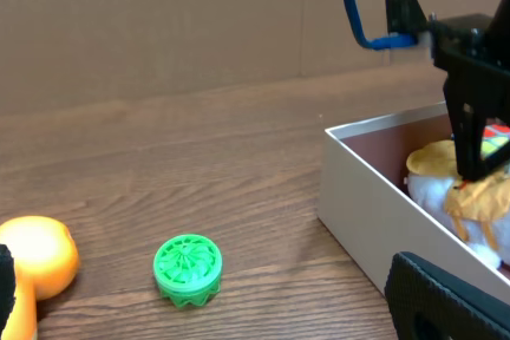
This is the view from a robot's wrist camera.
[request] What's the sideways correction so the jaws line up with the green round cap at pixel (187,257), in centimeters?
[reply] To line the gripper up with the green round cap at pixel (187,257), it needs to move 1.2 cm to the left.
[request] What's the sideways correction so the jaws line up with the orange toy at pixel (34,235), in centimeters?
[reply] To line the gripper up with the orange toy at pixel (34,235), it needs to move 12.0 cm to the left.
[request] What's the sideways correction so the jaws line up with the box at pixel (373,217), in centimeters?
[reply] To line the gripper up with the box at pixel (373,217), it needs to move 11.8 cm to the right.
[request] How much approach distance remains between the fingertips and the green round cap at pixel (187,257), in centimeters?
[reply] Projected onto the approach axis, the distance from the fingertips to the green round cap at pixel (187,257) comes to 14.2 cm.
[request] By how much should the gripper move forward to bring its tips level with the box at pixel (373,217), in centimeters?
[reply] Looking down the gripper's axis, the fingertips are behind the box at pixel (373,217) by 13.9 cm.
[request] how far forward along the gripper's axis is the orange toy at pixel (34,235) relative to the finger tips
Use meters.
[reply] Ignoring sideways offset, the orange toy at pixel (34,235) is ahead of the fingertips along the gripper's axis by 0.139 m.
